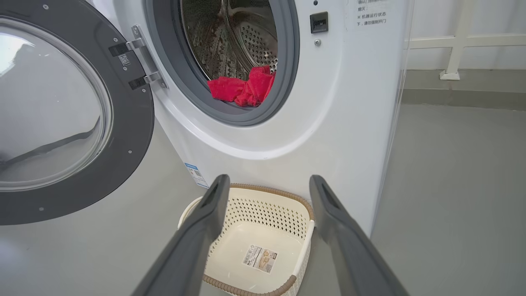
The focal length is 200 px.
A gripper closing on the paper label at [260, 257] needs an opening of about 2.1 inches.
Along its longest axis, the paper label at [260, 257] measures 3.2 inches.
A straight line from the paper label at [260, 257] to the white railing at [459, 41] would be 47.4 inches long.
